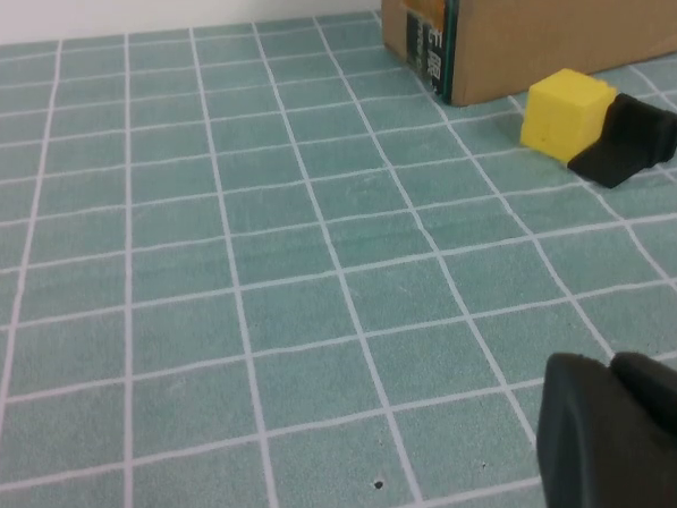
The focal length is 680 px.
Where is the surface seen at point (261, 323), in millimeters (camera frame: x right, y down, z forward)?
(-35, 32, 309)

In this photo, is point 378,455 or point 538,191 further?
point 538,191

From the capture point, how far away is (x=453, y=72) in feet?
1.460

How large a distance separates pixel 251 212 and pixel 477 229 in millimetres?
123

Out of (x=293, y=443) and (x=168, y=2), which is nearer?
(x=293, y=443)

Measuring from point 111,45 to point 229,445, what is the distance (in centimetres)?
41.9

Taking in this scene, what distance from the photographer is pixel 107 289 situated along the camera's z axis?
0.333 meters

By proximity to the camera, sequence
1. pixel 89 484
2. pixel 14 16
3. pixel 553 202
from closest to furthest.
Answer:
pixel 89 484 → pixel 553 202 → pixel 14 16

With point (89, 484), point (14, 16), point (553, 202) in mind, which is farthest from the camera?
point (14, 16)

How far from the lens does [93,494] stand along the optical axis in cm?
24.7

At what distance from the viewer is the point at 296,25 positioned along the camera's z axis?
583mm

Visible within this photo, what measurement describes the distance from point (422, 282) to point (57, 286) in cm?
17.8

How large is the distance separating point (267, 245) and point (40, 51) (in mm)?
340

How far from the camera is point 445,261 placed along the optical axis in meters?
0.336

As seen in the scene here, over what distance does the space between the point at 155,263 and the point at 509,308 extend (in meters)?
0.175

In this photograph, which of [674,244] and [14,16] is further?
[14,16]

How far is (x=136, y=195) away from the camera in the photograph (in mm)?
396

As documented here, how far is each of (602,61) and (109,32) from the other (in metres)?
0.394

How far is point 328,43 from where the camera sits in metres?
0.551

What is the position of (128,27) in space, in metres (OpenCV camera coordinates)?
(-0.177, -0.191, 0.583)

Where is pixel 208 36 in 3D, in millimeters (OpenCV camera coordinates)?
(-109, -181, 574)

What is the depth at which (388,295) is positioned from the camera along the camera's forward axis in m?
0.319

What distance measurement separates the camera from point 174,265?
1.131 ft
